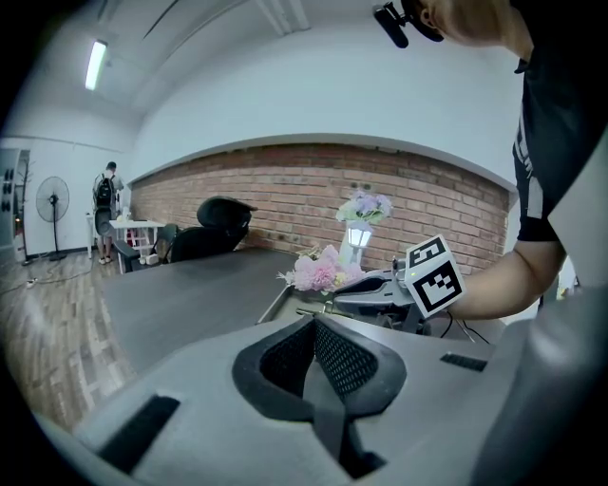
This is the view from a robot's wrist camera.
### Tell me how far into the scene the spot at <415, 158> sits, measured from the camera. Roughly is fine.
Approx. 618 mm.

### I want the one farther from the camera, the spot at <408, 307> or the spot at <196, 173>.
The spot at <196, 173>.

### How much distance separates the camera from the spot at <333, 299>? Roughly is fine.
Approx. 231 mm.

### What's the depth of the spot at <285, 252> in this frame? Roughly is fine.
Approx. 856 mm.

